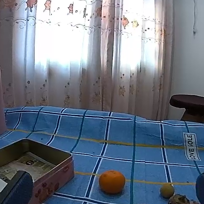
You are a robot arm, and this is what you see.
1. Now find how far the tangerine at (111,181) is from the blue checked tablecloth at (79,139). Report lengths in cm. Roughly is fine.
24cm
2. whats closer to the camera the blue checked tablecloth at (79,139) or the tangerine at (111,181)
The tangerine
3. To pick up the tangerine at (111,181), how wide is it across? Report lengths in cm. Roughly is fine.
5cm
